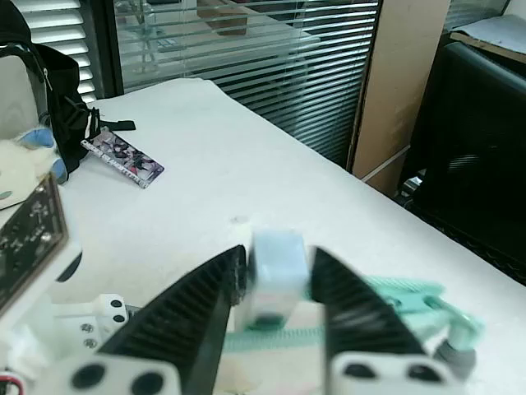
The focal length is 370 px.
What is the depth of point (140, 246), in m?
0.408
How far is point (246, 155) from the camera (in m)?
0.559
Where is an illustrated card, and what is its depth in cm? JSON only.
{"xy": [124, 155], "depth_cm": 49.2}
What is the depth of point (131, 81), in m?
0.684
